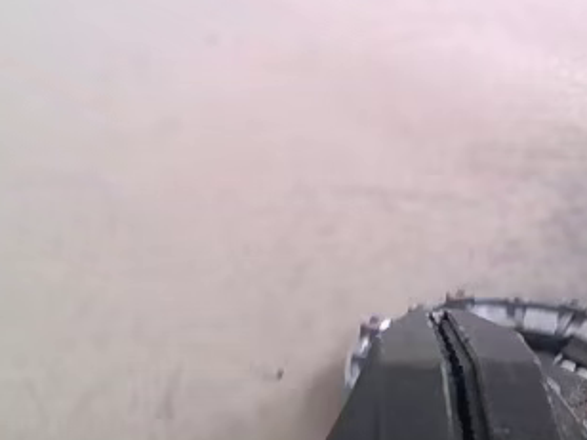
**Compare point (121, 256) with point (488, 345): which one is closer to the camera?**
Comparing point (121, 256) with point (488, 345), the nearer to the camera is point (488, 345).

**How far back from the lens is point (429, 50) (cm)?**
Along the camera's viewing axis, point (429, 50) is 37.2 centimeters out.

**What's the camera depth reading for point (422, 320) (cm)?**
The z-distance from the camera to point (422, 320) is 9.0 centimeters.

**Estimate the distance between the camera and point (162, 301). Measure in cm.**
The camera is separated from point (162, 301) by 21.5 centimeters.

**How far back from the lens is point (479, 103) (cm)?**
Point (479, 103) lies at roughly 32.5 centimeters from the camera.

**Checking: how far is point (382, 42) from my camera right now (cm)?**
Point (382, 42) sits 38.0 centimeters from the camera.

**Point (429, 50) to point (479, 103), how far (cm)?**
The Euclidean distance from point (429, 50) to point (479, 103) measures 5.9 centimeters.

